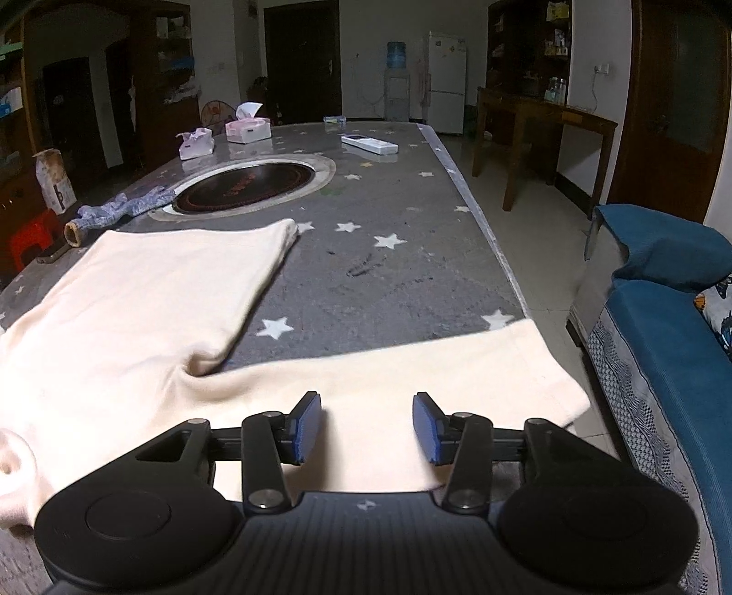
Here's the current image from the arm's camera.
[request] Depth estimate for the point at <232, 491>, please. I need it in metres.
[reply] 0.128 m.
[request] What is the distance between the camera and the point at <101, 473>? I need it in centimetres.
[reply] About 5.0 cm from the camera.
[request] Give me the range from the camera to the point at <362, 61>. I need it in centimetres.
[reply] 373.1 cm.
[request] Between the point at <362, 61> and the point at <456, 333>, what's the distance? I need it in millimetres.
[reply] About 4986 mm, straight-line.
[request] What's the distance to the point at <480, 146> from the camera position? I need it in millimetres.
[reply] 2478 mm.
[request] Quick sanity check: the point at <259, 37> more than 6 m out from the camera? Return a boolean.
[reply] False
